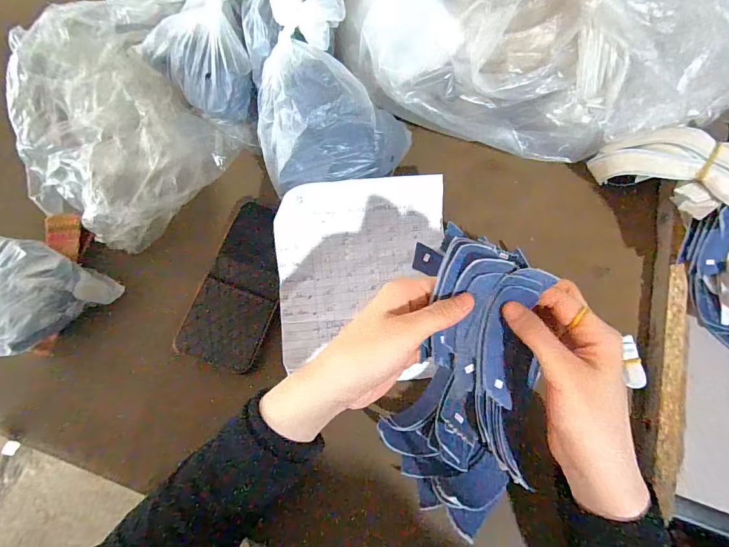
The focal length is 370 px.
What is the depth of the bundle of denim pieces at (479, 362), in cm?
29.4
